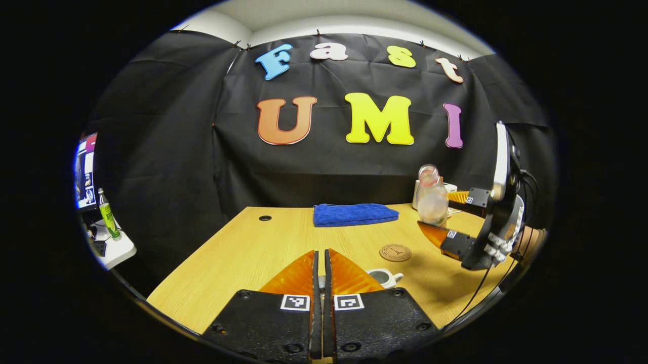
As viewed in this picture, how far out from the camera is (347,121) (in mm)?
681

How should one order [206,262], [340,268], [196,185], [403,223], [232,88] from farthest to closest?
[232,88] > [196,185] > [403,223] > [206,262] > [340,268]

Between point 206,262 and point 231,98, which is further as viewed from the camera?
point 231,98

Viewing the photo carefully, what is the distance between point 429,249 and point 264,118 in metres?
0.898

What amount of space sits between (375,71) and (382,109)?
0.282m

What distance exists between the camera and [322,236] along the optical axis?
461 mm

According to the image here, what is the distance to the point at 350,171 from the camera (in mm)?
697

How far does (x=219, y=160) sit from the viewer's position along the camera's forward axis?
68.8 cm

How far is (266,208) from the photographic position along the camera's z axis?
27.92 inches

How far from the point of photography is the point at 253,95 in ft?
2.233

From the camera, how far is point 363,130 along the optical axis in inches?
26.69

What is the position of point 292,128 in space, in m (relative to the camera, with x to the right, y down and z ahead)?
(-0.146, -0.293, 0.699)

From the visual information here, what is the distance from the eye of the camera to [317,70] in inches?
26.04

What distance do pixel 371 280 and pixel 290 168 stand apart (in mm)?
666

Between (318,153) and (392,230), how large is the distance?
46.8 centimetres

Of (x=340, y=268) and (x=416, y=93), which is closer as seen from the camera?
(x=340, y=268)

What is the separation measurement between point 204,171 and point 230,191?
187 mm

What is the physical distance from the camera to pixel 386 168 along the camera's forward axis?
2.254ft

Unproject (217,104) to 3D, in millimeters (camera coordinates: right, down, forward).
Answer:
(-598, -508, 647)

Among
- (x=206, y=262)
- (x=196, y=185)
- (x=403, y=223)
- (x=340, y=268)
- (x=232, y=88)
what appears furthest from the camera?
(x=232, y=88)

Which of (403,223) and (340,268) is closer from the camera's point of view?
(340,268)

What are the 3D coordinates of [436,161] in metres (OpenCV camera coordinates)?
(0.569, -0.130, 0.658)

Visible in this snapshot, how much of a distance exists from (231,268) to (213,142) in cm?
71.1
